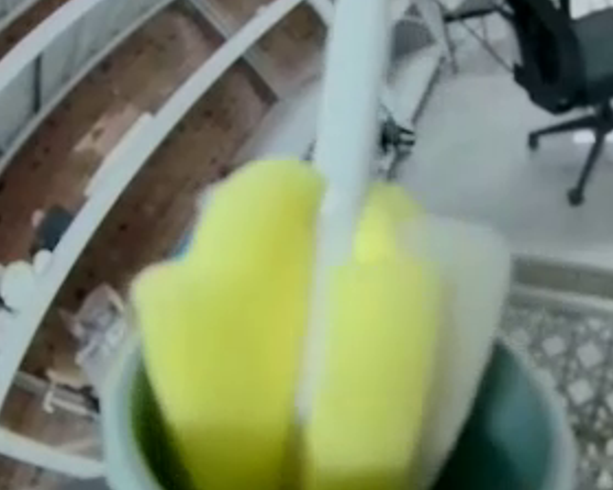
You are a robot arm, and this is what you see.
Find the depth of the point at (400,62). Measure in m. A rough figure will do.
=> It's roughly 2.24 m from the lens.
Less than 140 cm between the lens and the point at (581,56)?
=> yes
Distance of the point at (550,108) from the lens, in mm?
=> That's 884 mm.
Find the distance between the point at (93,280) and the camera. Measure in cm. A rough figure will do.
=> Its depth is about 129 cm.
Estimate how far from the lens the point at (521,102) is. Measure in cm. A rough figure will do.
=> Close to 148 cm.
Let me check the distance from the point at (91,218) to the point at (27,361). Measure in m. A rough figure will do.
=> About 0.85 m.
